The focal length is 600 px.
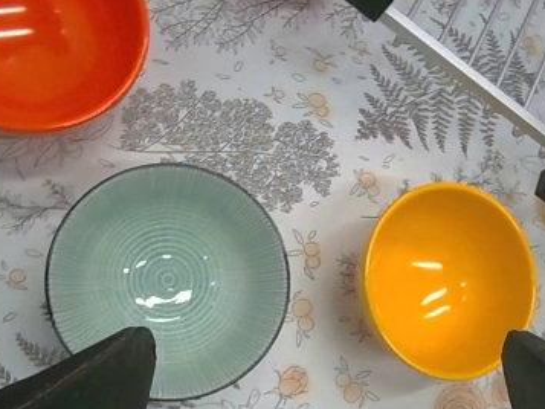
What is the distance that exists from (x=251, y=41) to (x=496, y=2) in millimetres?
191

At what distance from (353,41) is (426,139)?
0.264 feet

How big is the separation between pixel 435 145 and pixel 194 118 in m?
0.16

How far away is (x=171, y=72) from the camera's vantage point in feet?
1.21

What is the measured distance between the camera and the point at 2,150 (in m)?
0.34

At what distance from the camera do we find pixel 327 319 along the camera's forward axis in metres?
0.36

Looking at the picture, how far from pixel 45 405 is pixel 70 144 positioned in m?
0.27

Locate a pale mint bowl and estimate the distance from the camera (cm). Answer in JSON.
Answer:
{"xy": [165, 275], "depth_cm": 32.6}

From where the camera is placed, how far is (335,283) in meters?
0.37

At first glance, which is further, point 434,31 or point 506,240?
point 434,31

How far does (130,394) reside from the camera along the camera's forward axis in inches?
5.30

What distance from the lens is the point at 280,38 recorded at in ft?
1.28

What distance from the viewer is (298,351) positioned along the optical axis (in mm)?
351

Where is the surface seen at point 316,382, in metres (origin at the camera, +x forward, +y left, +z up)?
(0.350, -0.026, -0.106)

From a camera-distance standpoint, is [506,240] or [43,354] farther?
[506,240]

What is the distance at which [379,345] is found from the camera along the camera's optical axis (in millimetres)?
365

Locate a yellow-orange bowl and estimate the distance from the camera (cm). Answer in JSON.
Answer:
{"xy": [448, 278], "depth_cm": 36.6}

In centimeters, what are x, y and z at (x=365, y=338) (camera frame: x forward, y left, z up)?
(36.3, -5.8, -8.3)

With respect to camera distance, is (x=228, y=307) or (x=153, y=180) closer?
(x=153, y=180)
